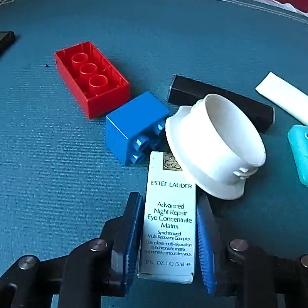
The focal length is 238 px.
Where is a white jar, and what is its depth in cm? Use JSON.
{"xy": [217, 148], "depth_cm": 10.8}
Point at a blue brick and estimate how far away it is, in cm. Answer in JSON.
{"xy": [135, 127], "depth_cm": 12.1}
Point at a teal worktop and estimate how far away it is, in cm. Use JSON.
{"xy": [15, 191], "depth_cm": 11.8}
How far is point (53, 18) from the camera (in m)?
0.25
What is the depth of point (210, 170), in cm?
11.2
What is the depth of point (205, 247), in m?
0.08
